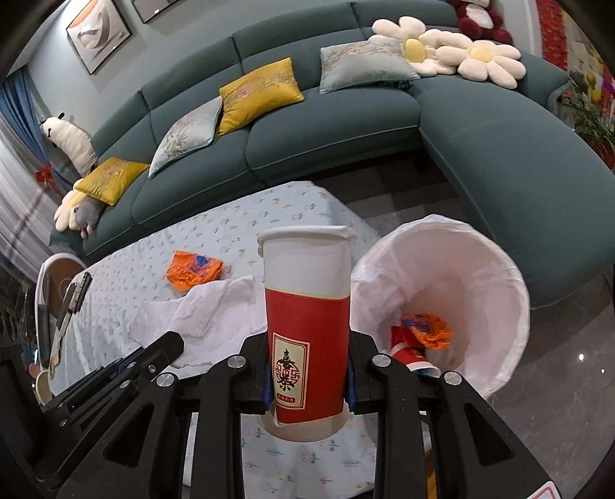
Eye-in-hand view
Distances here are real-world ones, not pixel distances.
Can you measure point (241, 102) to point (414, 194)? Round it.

89 cm

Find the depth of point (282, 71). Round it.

91 cm

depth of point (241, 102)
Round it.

90 cm

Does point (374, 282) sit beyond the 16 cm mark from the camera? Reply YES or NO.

YES

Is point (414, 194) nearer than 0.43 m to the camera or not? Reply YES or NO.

NO

